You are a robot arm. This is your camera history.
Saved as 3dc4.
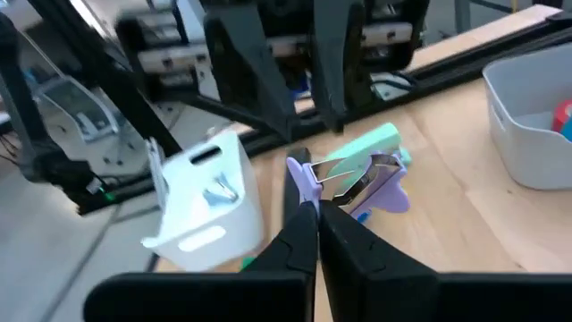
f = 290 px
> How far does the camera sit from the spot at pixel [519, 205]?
282 millimeters.
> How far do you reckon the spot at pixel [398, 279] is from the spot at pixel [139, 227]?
2350 millimeters.
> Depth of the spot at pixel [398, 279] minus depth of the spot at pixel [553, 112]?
-301 millimeters.
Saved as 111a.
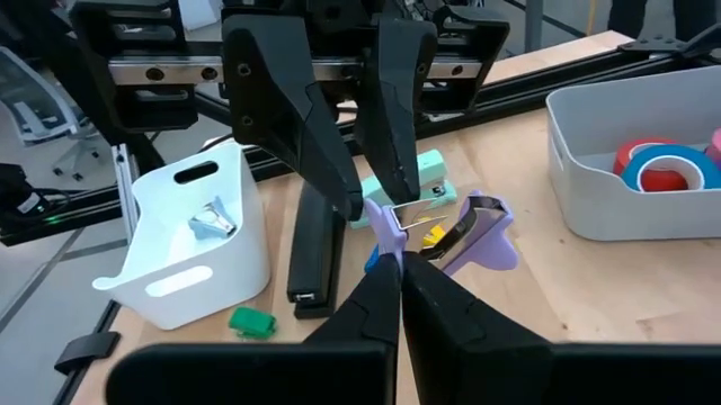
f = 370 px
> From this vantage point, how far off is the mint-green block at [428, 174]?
367 millimeters.
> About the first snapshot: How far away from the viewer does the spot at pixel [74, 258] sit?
2092 millimeters.
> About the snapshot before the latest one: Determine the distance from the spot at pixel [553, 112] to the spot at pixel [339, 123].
372 millimeters.
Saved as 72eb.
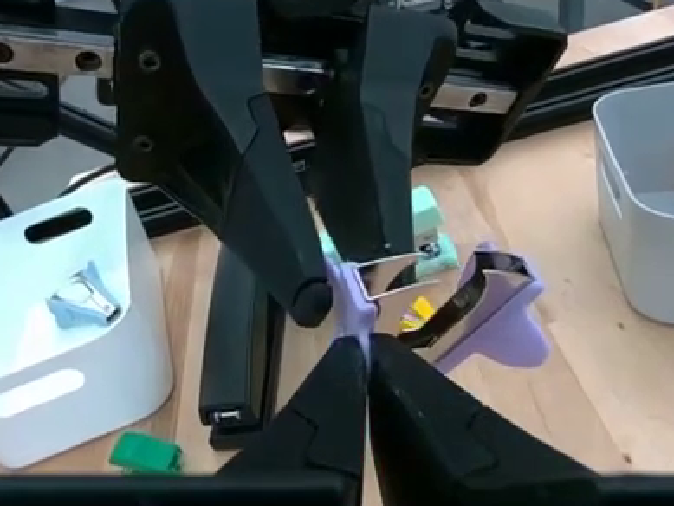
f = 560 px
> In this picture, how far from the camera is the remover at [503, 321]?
126 millimeters.
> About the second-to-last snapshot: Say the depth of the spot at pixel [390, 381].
37 millimeters.
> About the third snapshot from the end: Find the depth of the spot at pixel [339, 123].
127 millimeters.
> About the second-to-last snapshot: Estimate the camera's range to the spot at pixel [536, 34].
2204 millimeters.
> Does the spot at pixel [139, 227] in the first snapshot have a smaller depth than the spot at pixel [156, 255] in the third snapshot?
No.
